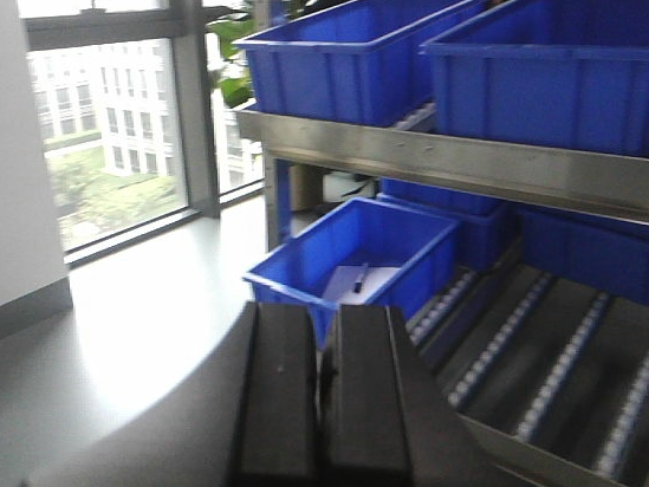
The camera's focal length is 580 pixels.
The distance from the camera to the surface at (253, 357) is 0.3 ft.
The surface at (89, 228) has a depth from the camera of 8.1 ft.
The distance from the camera to the surface at (213, 313) minus the distance to the surface at (302, 52) comes out to 2.7 ft.
